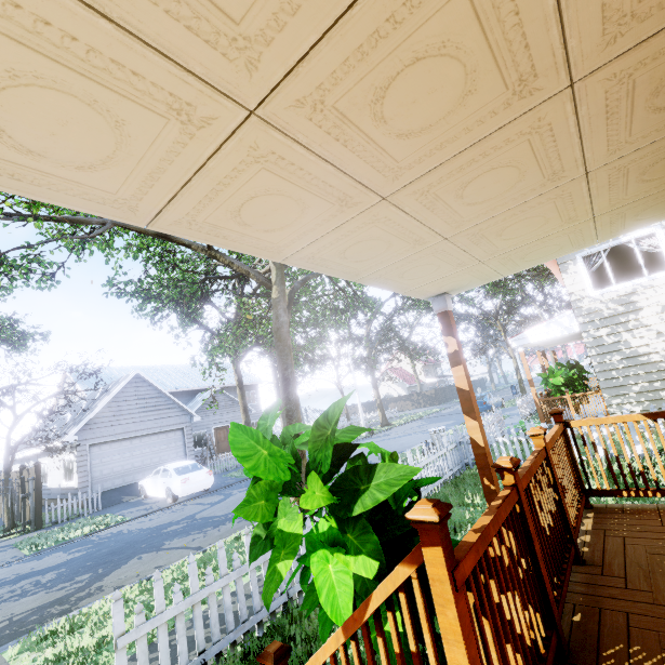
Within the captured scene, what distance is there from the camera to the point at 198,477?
14903 millimetres

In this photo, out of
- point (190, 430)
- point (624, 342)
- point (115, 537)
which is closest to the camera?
point (624, 342)

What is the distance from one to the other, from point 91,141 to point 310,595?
9.99ft

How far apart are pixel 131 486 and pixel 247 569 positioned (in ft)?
57.7

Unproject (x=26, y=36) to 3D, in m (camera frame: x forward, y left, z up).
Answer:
(1.00, 0.86, 0.84)

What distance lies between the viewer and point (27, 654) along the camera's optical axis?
16.2 ft

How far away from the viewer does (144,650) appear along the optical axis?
3.30 m

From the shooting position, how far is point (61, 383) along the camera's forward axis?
29291mm

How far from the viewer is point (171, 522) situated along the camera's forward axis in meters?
11.3

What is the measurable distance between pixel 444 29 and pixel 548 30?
0.42 m

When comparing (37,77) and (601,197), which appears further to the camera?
(601,197)

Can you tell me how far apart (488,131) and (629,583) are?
3.19 metres

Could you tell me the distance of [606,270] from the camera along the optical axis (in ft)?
42.7

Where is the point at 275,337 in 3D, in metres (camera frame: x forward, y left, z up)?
(9.25, 1.53, -0.15)

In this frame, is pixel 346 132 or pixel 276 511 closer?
pixel 346 132

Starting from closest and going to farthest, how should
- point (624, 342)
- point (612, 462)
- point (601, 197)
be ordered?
point (601, 197) → point (612, 462) → point (624, 342)

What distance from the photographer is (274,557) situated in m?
2.01

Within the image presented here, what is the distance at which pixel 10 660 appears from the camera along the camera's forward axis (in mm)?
5003

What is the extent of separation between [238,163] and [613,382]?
40.2 ft

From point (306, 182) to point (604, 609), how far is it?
3274mm

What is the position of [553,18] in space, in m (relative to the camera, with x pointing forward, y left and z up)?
(1.24, -0.79, 1.12)

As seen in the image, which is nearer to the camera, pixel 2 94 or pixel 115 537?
pixel 2 94

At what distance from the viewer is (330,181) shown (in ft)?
6.17
